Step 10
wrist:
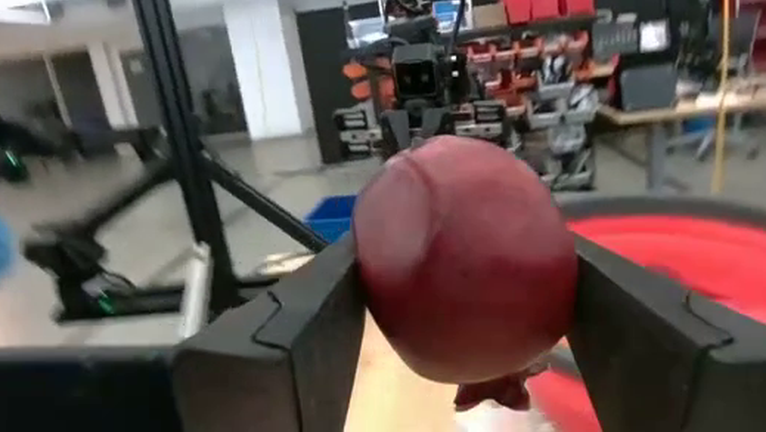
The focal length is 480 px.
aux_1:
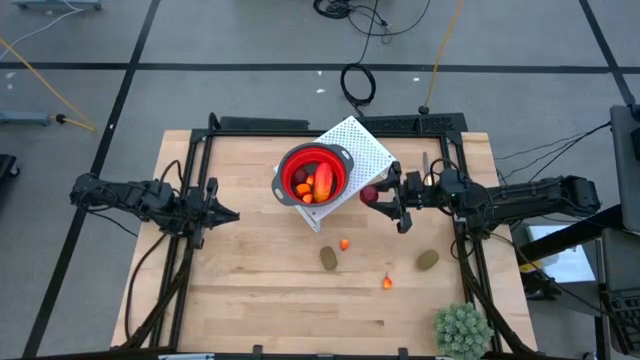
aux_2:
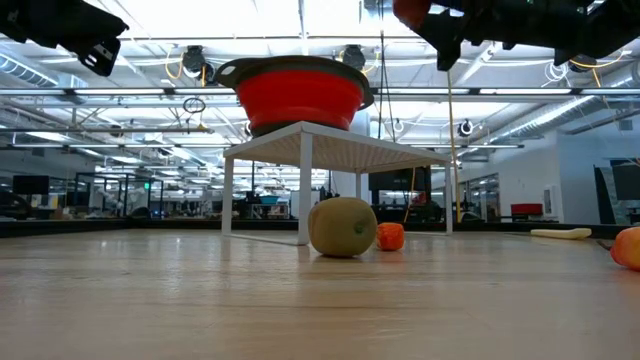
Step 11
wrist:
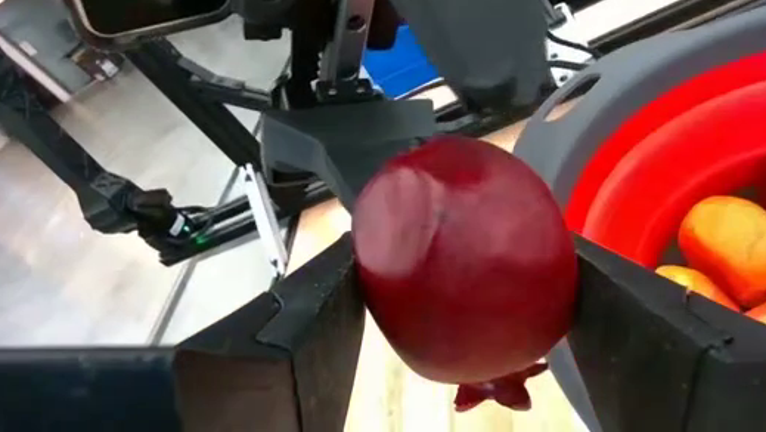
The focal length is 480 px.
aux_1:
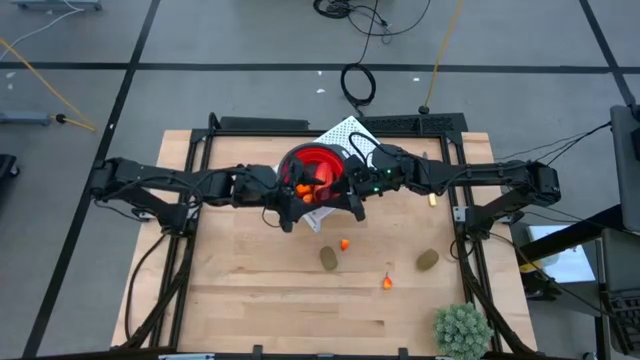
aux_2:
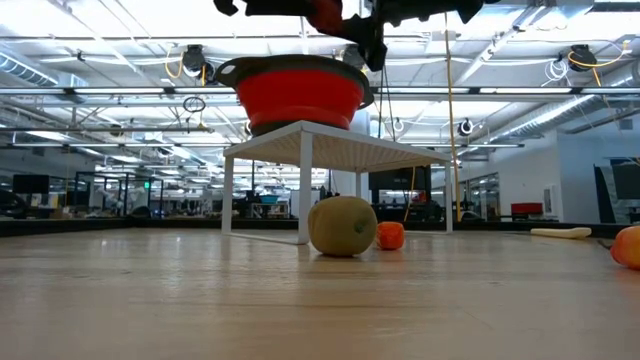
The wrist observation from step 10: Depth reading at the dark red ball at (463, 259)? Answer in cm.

7.9 centimeters

